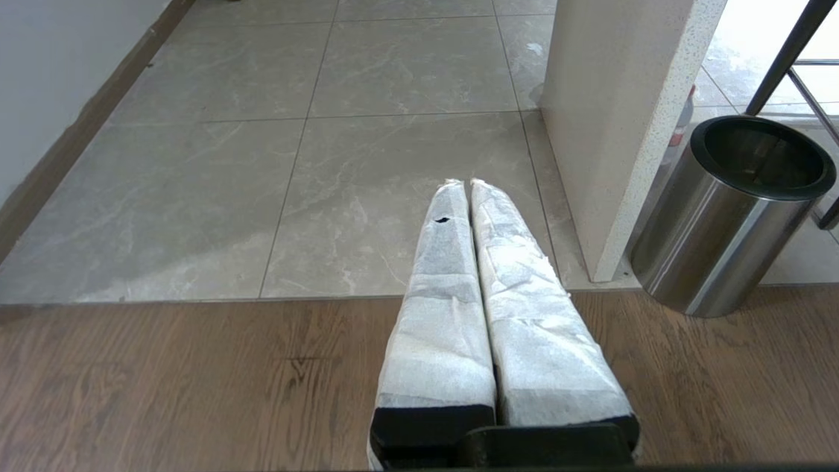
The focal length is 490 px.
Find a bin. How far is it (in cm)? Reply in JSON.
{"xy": [737, 212], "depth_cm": 73.7}
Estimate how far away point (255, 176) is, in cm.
123.0
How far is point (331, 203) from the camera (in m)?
1.16
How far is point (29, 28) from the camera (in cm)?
117.4
